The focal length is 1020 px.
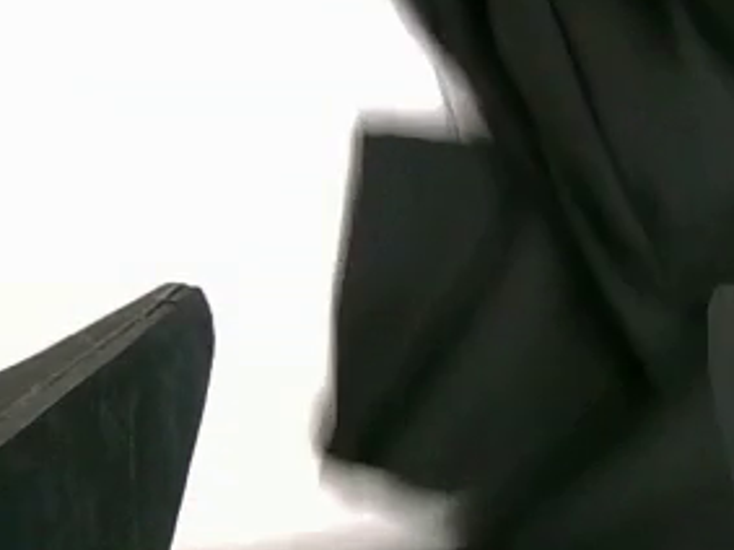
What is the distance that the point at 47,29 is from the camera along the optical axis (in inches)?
8.85

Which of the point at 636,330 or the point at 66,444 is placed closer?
the point at 66,444

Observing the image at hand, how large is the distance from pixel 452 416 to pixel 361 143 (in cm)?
6.9

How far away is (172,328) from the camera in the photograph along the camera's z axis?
137 millimetres

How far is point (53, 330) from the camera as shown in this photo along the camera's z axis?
9.46 inches

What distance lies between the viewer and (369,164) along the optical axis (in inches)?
9.44

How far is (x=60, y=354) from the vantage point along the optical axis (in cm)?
11.7

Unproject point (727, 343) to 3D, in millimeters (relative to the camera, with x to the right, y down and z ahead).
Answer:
(49, 9, 134)

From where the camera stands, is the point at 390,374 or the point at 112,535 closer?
the point at 112,535

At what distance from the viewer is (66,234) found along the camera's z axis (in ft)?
0.773

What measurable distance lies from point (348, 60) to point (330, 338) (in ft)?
0.219

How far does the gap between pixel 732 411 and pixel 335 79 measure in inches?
5.25

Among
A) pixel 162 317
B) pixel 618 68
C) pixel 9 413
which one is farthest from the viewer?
pixel 618 68

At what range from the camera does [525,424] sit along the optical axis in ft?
0.826

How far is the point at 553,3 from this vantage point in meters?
0.233

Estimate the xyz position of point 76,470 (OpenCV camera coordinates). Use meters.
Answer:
(-0.029, 0.019, 0.108)

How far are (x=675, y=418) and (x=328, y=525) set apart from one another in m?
0.092

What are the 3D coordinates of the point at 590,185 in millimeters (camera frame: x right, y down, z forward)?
(53, -21, 238)

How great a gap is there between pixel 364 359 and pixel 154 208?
0.060 meters

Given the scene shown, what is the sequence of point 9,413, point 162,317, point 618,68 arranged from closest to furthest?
point 9,413, point 162,317, point 618,68

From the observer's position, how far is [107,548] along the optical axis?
11.7cm

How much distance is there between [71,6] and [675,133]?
137 millimetres

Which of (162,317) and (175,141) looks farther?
(175,141)
